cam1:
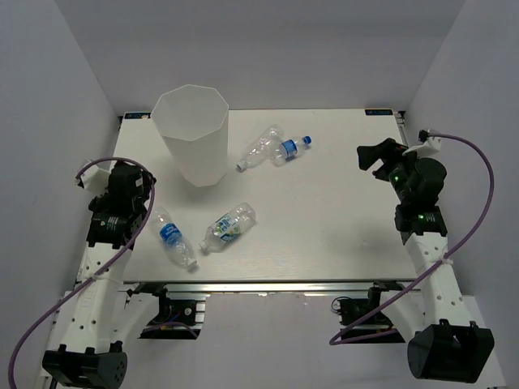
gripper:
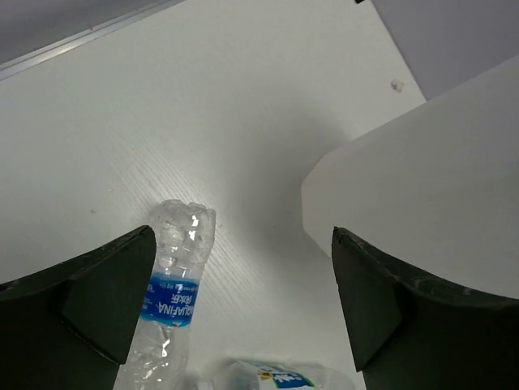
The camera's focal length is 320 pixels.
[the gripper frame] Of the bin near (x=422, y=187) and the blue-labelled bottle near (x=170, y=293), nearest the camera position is the bin.
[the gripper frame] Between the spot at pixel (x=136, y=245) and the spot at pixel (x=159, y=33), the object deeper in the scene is the spot at pixel (x=159, y=33).
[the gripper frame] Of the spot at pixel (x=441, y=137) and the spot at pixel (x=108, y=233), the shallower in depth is the spot at pixel (x=441, y=137).
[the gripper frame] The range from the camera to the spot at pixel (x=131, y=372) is 33.4cm.
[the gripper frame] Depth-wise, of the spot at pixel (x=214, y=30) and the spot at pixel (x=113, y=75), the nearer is the spot at pixel (x=113, y=75).
